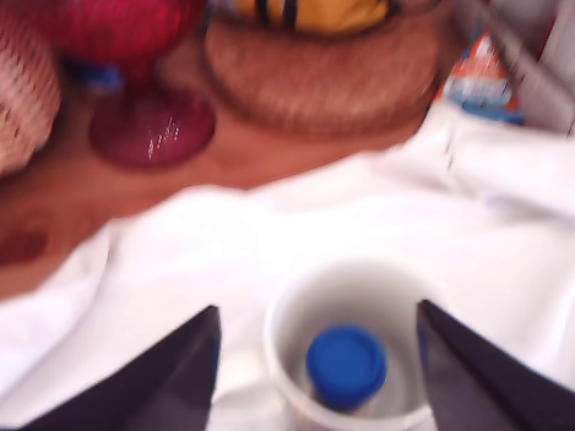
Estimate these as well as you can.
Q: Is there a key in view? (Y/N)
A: N
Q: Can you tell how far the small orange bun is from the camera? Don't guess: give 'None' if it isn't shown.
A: None
Q: What is the Euclidean distance between the cloth located at (x=535, y=228) and the spot at pixel (x=36, y=279)? Don't guess: give 'None' if it isn't shown.
A: 0.310m
Q: What's the camera's distance to the mug? Don't guess: give 'None' if it isn't shown.
A: 0.260m
